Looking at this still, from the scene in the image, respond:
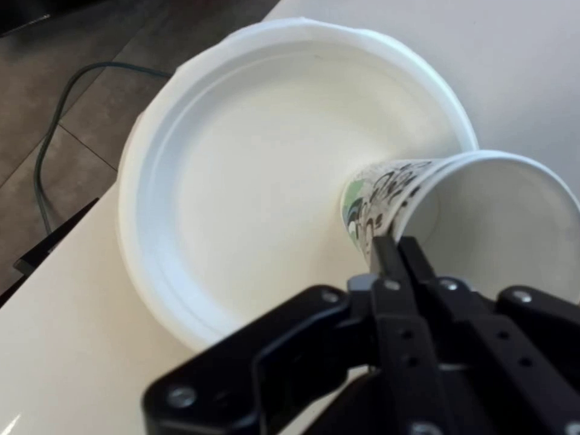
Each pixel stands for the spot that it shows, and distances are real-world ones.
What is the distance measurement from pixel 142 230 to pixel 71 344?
10.2 centimetres

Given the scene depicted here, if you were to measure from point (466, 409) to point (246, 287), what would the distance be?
8.70 inches

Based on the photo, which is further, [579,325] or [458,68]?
[458,68]

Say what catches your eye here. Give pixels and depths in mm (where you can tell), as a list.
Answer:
- white desk [532,73]: 281 mm
- round white plate [261,175]: 276 mm
- paper cup [467,223]

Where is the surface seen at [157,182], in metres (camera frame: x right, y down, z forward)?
(-0.077, -0.020, 0.262)

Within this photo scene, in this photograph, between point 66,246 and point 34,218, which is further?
point 34,218

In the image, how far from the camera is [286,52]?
248 millimetres

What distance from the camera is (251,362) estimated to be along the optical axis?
0.310ft

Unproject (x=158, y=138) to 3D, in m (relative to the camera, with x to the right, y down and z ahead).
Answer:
(-0.073, -0.044, 0.252)

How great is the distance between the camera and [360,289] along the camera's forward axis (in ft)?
0.440

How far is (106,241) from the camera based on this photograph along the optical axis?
0.281 metres

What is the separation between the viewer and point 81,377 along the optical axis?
0.304 meters

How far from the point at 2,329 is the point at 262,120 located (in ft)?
0.691

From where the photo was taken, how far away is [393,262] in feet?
0.467

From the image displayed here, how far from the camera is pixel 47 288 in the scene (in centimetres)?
28.5

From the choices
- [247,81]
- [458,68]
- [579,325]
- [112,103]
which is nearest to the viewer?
[579,325]

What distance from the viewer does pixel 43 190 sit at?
3.618ft

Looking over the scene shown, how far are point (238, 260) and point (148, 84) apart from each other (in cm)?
89.0
